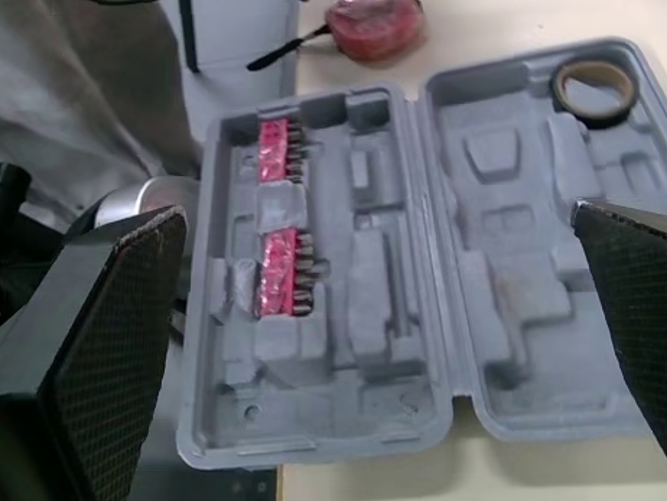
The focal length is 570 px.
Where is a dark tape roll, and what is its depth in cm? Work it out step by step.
Position in the image: (591, 71)
Edges: (556, 71), (630, 111)
Span in pixels = sqrt((630 - 556)^2 + (111 - 71)^2) = 84 px
Real span ≈ 4.4 cm
Distance = focal length * real span / span in pixels = 570 * 4.4 / 84 = 29.9 cm
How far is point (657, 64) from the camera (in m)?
0.314
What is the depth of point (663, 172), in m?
0.268
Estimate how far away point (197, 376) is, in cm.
26.6
